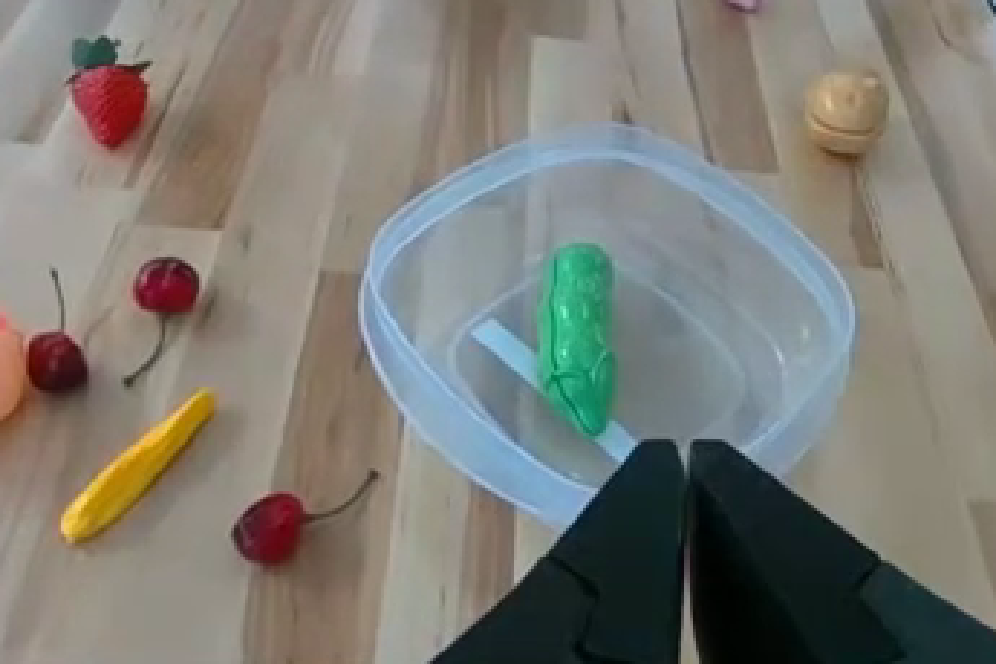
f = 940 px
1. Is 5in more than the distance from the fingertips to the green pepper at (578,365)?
No
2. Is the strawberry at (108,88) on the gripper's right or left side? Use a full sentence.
To line up with the strawberry at (108,88), the gripper must shift left.
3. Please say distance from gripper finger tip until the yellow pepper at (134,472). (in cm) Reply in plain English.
Straight-line range from the fingertips to the yellow pepper at (134,472): 28.1cm.
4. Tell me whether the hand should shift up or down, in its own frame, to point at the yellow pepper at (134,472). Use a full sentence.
In the tool frame, the vertical direction toward the yellow pepper at (134,472) is down.
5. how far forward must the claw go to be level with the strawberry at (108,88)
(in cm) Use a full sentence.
The remaining forward travel before the fingers are even with the strawberry at (108,88) is 33.6cm.
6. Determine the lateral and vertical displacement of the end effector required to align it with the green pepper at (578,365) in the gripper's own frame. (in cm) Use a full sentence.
To line the gripper up with the green pepper at (578,365) in its own frame, it should move 2.4cm left and 8.1cm down.
